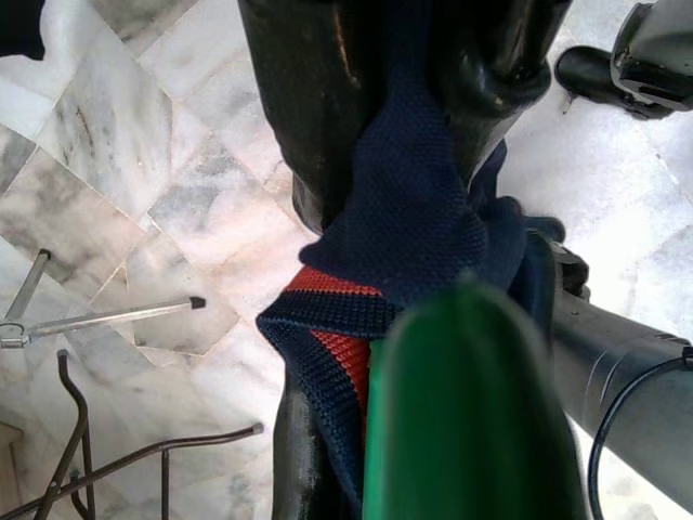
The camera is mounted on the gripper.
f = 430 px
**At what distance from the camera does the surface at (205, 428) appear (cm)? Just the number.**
111.8

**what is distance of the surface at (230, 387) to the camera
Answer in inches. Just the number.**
41.6

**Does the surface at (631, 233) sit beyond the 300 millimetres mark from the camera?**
yep

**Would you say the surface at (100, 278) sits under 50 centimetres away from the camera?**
nope

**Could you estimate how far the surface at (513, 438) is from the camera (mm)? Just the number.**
66

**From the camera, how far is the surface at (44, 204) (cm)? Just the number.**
101.3

